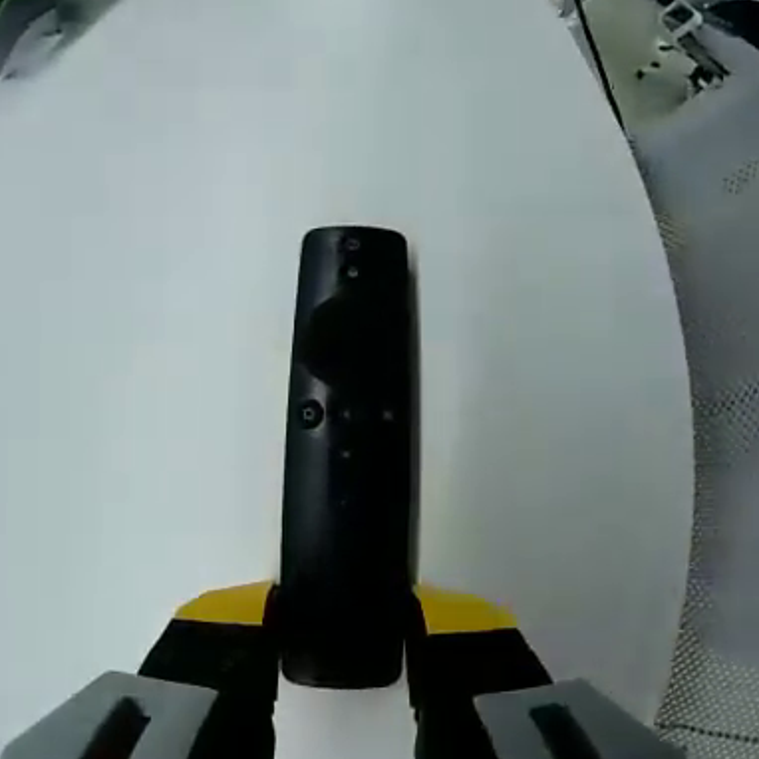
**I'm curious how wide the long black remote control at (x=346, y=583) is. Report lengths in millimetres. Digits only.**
36

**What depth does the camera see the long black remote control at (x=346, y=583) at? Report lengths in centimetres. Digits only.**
10.3

